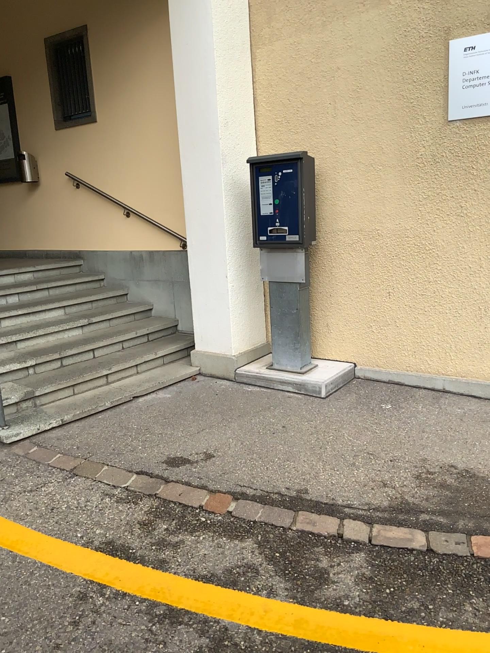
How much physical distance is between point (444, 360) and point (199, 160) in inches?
95.1

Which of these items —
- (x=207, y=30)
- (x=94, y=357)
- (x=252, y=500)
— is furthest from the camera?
(x=94, y=357)

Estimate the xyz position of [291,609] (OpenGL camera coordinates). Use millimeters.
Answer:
(174, -1075, -2006)

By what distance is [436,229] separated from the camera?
3861mm

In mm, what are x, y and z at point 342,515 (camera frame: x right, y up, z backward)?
(470, -940, -2600)

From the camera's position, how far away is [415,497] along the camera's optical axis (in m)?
2.69

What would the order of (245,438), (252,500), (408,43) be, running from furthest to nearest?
(408,43)
(245,438)
(252,500)

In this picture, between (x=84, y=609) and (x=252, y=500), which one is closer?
(x=84, y=609)

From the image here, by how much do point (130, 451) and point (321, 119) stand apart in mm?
2806

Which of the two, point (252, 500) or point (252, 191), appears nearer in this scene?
point (252, 500)

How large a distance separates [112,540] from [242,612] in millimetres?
741

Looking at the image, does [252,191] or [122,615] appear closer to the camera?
[122,615]

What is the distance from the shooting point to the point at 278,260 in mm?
4129

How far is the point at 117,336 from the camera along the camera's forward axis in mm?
4859

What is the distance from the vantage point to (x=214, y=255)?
4348 millimetres

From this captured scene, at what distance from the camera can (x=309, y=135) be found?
4.25 metres

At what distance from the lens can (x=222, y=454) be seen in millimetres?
3219

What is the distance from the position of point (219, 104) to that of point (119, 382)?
2.27m

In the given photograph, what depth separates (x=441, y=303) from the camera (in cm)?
395

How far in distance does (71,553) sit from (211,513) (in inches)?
26.5

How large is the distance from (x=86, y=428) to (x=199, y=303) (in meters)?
1.42

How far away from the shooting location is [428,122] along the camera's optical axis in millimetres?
3746

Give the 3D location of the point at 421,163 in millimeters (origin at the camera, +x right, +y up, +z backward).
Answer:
(1251, 1102, -3826)
